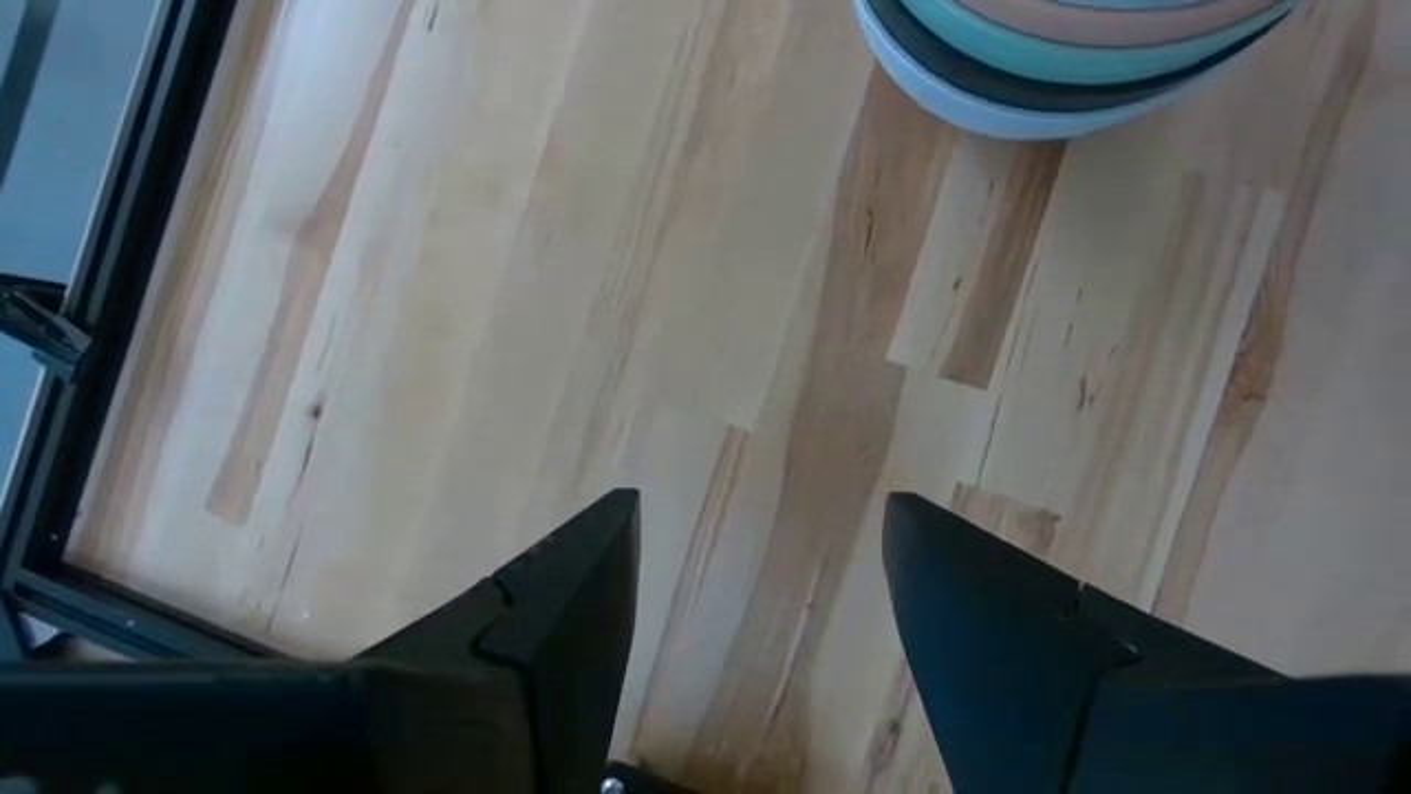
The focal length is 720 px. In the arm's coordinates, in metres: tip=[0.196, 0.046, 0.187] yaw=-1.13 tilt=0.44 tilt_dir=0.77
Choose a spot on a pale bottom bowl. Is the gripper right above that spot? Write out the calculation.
Pale bottom bowl: pixel (1021, 113)
Going straight down, the gripper lands at: (807, 475)
Offset right in the picture ≈ 0.069 m
Offset up in the picture ≈ 0.113 m
Picture right, in the arm's axes = (cos(yaw), sin(yaw)) = (cos(-1.13), sin(-1.13)) = (0.427, -0.904)
Picture up, in the arm's axes = (-sin(yaw), cos(yaw)) = (0.904, 0.427)
Move = offset right × picture right + offset up × picture up = 0.069 × (0.427, -0.904) + 0.113 × (0.904, 0.427) = (0.132, -0.014) m
New position = tip + move = (0.196, 0.046) + (0.132, -0.014) = (0.328, 0.032) m
Length of the move = √(0.132² + (-0.014)²) = 0.133 m
Lined up (within 0.02 m)? 0.133 ≥ 0.02, so no
